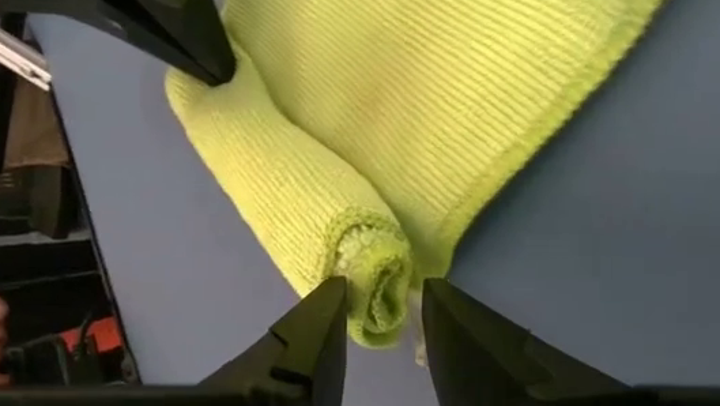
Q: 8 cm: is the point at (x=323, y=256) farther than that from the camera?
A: Yes.
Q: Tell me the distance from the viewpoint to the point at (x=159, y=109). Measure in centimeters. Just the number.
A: 27.4
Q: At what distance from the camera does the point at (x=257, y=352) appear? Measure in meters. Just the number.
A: 0.065
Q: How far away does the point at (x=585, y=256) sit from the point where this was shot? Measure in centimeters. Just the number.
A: 11.0
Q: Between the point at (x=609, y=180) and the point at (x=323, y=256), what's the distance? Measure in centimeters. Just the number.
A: 7.4
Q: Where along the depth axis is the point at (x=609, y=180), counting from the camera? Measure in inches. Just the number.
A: 4.2
